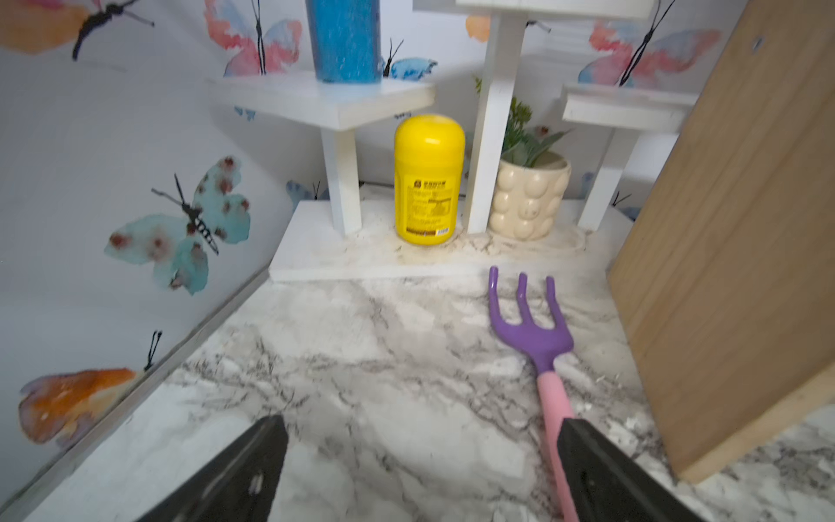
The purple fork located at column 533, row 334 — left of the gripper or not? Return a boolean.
false
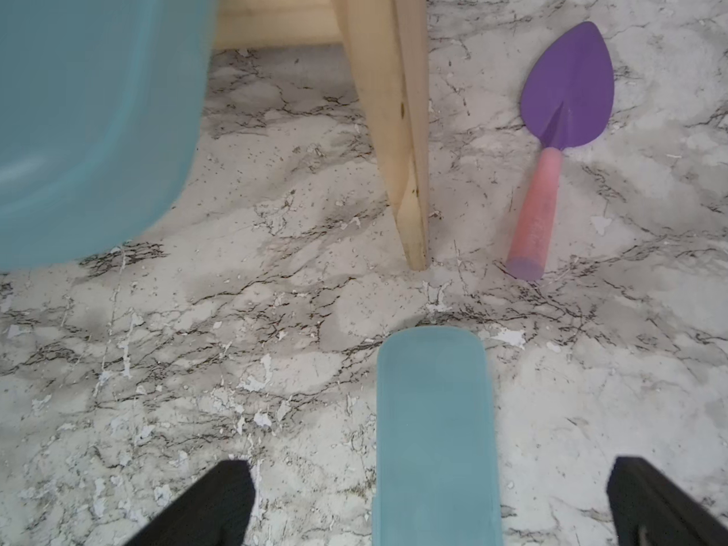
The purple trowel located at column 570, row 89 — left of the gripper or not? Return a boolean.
false
